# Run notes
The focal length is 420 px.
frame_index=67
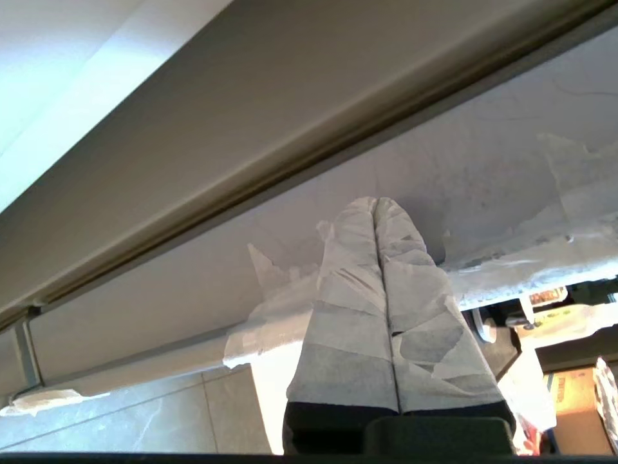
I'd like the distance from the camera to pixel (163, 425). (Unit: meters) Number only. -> 1.17
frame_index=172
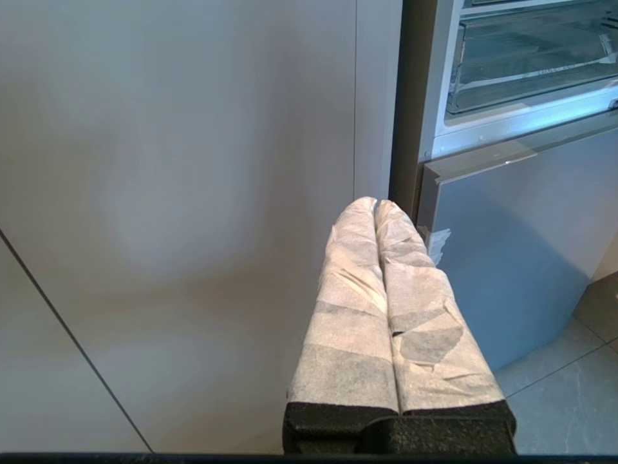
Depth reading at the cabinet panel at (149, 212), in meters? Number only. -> 0.57
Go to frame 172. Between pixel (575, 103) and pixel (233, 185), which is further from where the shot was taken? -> pixel (575, 103)
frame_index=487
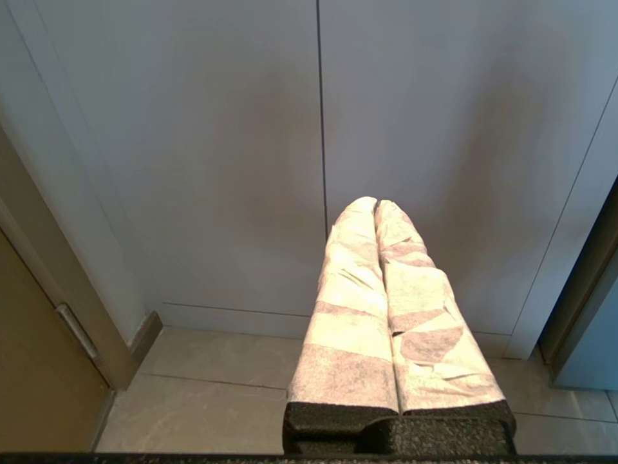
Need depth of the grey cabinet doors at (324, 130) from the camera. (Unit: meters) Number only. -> 0.76
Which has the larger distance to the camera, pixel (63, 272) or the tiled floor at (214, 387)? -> tiled floor at (214, 387)
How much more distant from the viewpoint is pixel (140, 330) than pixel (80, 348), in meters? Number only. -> 0.23
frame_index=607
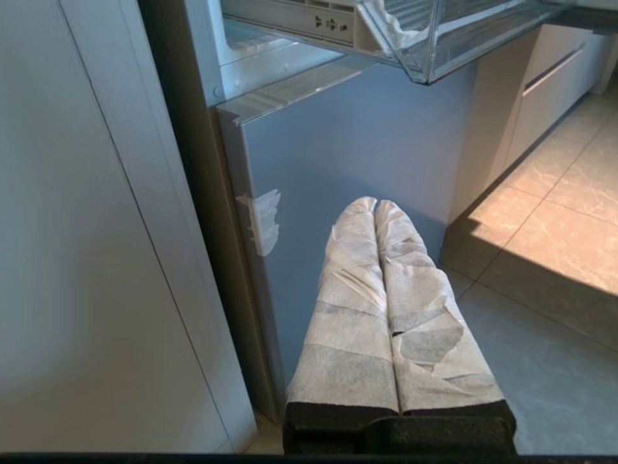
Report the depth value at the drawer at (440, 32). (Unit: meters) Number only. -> 0.36
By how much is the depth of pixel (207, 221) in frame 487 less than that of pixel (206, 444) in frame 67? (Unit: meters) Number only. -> 0.25
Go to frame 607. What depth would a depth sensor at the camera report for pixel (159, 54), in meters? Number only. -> 0.48
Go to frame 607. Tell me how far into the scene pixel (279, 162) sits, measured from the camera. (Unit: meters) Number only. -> 0.52
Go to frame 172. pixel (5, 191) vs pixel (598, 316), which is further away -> pixel (598, 316)
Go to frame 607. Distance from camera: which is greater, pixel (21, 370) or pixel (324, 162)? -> pixel (324, 162)
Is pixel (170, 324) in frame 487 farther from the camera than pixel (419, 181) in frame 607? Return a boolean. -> True
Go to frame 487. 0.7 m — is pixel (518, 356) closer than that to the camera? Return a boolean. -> False
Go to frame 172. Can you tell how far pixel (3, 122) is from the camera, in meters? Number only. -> 0.44
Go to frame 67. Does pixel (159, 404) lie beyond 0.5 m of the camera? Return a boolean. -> True
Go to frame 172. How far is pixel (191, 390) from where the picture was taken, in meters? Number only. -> 0.83
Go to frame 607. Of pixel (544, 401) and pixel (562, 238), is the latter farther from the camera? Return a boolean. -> True
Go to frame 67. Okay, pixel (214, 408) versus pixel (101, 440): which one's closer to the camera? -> pixel (101, 440)
